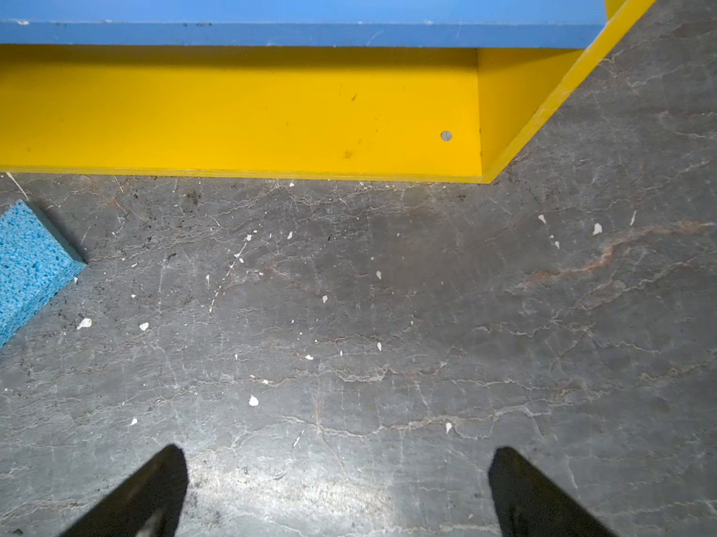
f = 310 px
Distance from the end of the fingers to the blue sponge located at (6,275), please. -> 32.9 cm
